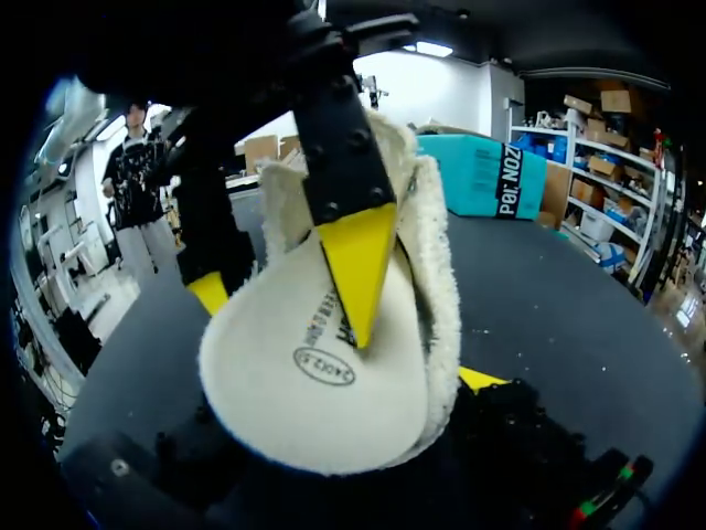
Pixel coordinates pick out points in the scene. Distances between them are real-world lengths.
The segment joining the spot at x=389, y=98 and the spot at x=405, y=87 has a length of 32.7 cm.
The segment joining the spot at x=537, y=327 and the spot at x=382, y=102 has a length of 352.4 cm.
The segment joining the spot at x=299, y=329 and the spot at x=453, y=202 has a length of 39.8 cm.
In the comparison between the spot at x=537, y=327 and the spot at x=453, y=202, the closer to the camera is the spot at x=537, y=327.
